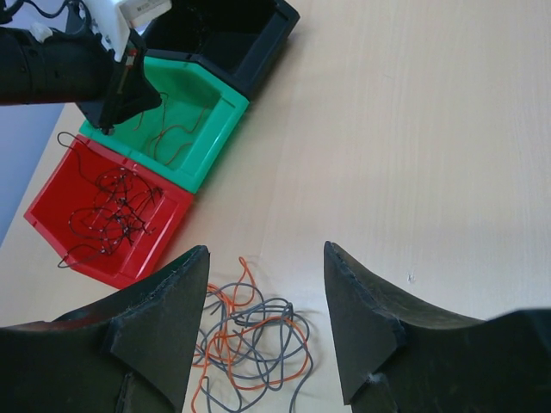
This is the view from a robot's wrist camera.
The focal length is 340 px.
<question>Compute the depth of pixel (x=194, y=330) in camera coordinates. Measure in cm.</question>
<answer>12.1 centimetres.</answer>
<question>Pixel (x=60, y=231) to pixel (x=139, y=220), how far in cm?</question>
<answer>~8.9 centimetres</answer>
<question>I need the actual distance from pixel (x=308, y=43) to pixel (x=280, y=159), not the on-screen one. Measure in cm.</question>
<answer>I get 15.6 centimetres.</answer>
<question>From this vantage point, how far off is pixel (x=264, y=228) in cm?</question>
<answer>33.5 centimetres from the camera.</answer>
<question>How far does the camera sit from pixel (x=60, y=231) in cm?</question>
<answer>Pixel (x=60, y=231) sits about 38.9 centimetres away.</answer>
